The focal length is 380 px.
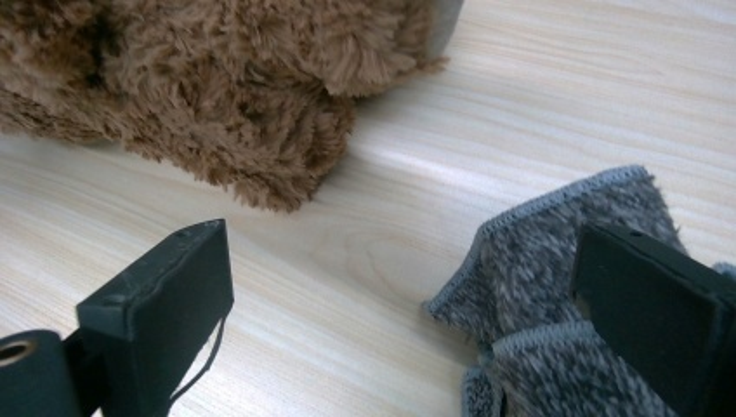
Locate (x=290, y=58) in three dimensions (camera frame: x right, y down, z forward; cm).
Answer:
(-3.5, -6.9, 17.2)

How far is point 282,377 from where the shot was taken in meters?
0.19

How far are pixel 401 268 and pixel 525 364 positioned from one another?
0.296ft

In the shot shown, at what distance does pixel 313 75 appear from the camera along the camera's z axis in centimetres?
18.0

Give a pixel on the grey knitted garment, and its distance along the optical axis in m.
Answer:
[556,261], 0.133 m

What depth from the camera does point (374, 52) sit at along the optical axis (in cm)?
17.2

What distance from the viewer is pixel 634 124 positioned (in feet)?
0.73

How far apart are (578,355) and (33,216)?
1.079ft

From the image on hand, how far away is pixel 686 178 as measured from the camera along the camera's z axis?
0.21 metres

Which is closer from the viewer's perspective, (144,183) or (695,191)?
(695,191)

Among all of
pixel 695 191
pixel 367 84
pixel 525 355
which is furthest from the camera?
pixel 695 191

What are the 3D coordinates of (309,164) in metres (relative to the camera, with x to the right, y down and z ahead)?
(-0.032, -0.024, 0.208)

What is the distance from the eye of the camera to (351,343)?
196mm

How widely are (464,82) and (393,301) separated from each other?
0.15 metres

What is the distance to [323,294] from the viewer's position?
20.8 centimetres

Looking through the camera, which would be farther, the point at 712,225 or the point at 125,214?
the point at 125,214

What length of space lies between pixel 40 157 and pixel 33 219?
5.2 cm

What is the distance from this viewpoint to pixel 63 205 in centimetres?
25.7
